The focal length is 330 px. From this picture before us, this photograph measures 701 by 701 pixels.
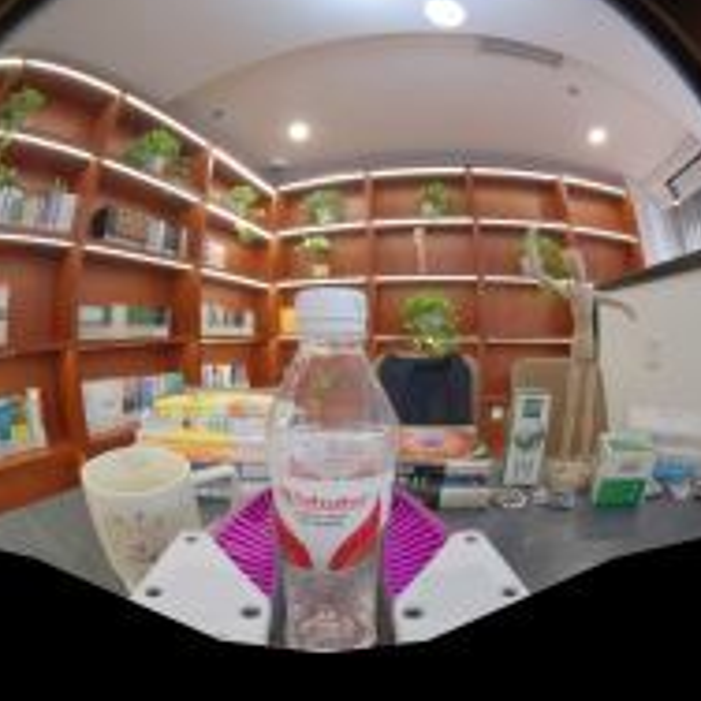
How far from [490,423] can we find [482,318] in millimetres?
748

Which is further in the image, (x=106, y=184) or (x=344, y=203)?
(x=344, y=203)

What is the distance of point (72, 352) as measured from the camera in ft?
3.131

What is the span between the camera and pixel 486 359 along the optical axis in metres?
2.234

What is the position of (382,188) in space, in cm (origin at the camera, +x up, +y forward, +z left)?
(131.4, 241.3, -27.6)

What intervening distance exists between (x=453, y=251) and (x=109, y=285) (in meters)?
2.260

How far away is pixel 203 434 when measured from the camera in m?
0.404

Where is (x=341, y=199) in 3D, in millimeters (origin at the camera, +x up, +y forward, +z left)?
(1147, 2295, 55)

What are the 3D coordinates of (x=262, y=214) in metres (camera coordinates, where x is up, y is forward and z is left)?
(1.004, 2.186, 0.626)

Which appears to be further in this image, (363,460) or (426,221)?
(426,221)

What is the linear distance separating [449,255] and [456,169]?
0.685 meters

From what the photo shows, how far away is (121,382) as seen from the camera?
126.8 centimetres

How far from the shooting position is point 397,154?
2.229 m

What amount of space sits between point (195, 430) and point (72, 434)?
1184 mm

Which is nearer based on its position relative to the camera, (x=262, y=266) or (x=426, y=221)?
(x=426, y=221)

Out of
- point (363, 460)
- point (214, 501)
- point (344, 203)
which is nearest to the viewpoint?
point (363, 460)

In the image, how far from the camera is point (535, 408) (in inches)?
14.88

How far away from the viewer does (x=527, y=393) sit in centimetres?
38.5

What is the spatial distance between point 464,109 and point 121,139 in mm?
2126

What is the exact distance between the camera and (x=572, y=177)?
5.990ft

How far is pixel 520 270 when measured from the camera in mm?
2165

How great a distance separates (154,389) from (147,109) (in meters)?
1.610

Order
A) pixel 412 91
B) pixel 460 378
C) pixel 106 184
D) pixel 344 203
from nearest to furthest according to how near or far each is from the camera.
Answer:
1. pixel 460 378
2. pixel 106 184
3. pixel 412 91
4. pixel 344 203
